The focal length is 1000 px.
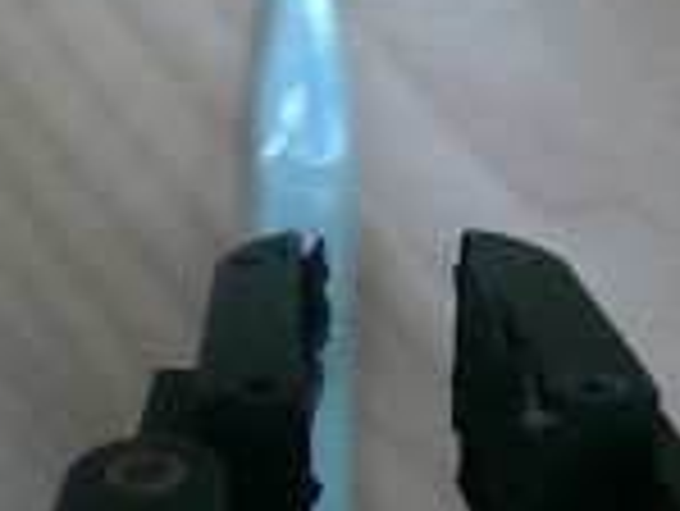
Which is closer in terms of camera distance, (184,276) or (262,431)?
(262,431)

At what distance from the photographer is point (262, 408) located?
75mm

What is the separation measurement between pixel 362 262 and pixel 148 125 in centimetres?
3.2

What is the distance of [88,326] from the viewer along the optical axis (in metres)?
0.12

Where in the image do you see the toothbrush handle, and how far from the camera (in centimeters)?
(298, 61), 12.1 centimeters

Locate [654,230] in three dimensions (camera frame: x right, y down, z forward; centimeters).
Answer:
(4.1, -0.3, 13.2)

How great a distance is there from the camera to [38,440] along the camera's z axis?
12.4 cm

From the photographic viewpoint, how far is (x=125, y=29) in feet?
0.39

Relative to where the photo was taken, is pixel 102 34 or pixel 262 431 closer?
pixel 262 431

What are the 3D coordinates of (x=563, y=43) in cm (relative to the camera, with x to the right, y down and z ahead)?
(2.8, -2.7, 12.7)

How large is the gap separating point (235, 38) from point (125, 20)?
1.3cm

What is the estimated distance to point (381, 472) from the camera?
13.1cm

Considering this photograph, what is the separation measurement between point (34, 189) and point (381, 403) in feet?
0.17

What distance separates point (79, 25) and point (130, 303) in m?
0.04

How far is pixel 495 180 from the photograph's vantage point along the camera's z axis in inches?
5.06

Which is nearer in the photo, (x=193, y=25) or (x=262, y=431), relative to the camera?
(x=262, y=431)

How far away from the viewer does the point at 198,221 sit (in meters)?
0.12

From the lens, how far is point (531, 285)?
8.6cm
